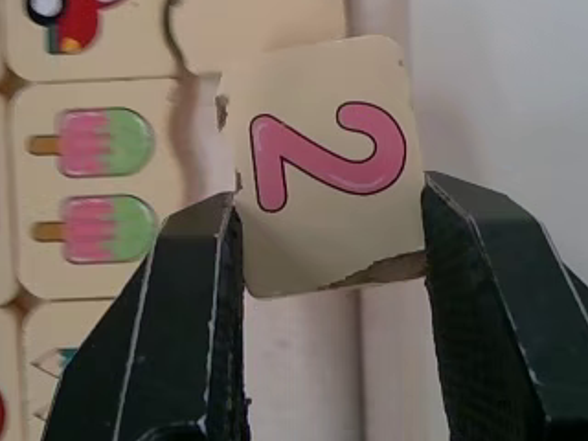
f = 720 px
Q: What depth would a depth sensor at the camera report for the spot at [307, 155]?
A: 3.9 inches
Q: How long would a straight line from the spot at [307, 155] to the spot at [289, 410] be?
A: 1.9 inches
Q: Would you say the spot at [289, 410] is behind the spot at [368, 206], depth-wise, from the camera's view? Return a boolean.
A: True
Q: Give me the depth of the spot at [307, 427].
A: 5.0 inches
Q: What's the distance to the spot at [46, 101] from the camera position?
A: 4.6 inches
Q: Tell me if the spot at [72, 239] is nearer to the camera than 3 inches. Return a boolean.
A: False
